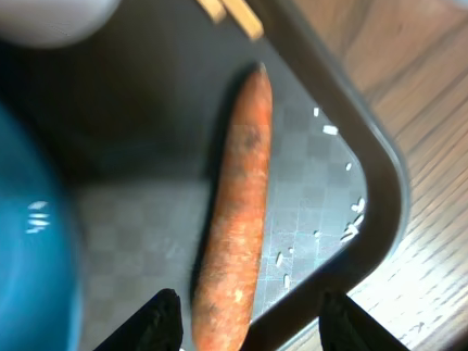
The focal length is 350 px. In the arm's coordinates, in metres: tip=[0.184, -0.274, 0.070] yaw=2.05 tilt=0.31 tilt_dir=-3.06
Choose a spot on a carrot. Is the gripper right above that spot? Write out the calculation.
Carrot: pixel (226, 286)
Where the gripper would land: (228, 240)
Error right in the picture ~ -0.001 m
Error up in the picture ~ -0.020 m
Picture right, in the arm's axes = (cos(yaw), sin(yaw)) = (cos(2.05), sin(2.05)) = (-0.461, 0.887)
Picture up, in the arm's axes = (-sin(yaw), cos(yaw)) = (-0.887, -0.461)
Move = error right * picture right + error up * picture up = -0.001 * (-0.461, 0.887) + (-0.020) * (-0.887, -0.461) = (0.018, 0.008) m
Goal = tip + move = (0.184, -0.274) + (0.018, 0.008) = (0.202, -0.266) m
Distance to move = sqrt(0.018**2 + 0.008**2) = 0.01970 m
Lined up (within 0.02 m)? 0.01970 < 0.02, so yes
